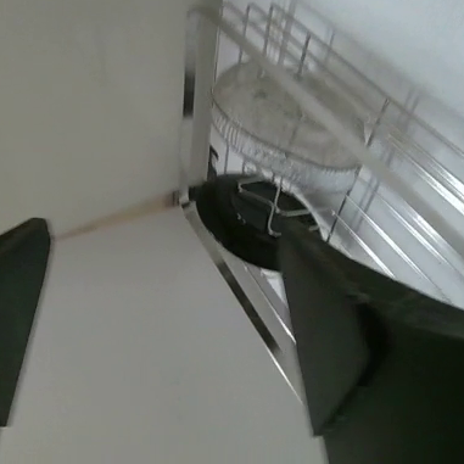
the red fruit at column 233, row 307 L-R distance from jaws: not in frame
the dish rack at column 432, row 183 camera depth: 15 inches
